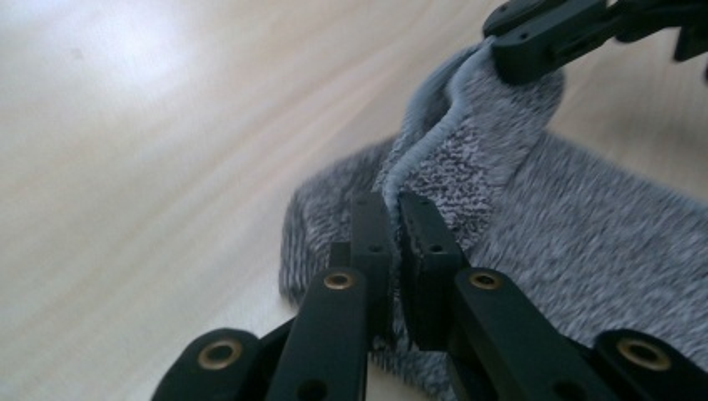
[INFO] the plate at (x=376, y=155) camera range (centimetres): not found
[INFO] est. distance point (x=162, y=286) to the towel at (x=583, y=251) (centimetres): 17.3
